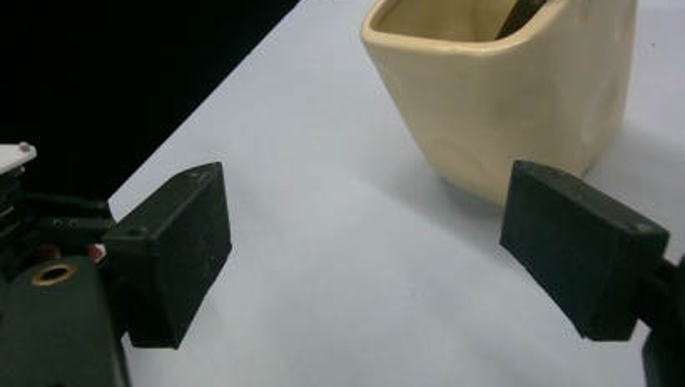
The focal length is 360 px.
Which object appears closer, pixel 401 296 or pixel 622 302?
pixel 622 302

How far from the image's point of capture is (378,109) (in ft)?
0.985

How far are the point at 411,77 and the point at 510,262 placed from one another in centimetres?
10.7

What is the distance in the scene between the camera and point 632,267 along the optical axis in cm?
6.8

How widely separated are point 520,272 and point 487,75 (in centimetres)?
10.7

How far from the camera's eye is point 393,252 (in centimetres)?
22.1

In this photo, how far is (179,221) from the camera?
2.93 inches

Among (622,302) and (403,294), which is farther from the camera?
(403,294)

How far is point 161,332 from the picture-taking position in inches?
2.84

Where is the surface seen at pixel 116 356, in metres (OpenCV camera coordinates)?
(-0.031, 0.023, 0.050)

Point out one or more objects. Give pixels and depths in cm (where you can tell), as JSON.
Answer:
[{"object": "cup", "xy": [503, 90], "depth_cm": 12.2}, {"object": "utensil", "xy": [525, 9]}]

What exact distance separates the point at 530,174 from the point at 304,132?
26.0cm

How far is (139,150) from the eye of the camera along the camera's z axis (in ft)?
3.687

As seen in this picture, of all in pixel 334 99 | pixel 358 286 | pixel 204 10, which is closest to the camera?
pixel 358 286

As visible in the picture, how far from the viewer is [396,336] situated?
0.192 meters

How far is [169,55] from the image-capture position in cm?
106.9

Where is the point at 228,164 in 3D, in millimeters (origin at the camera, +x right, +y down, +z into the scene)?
(-116, -30, 368)
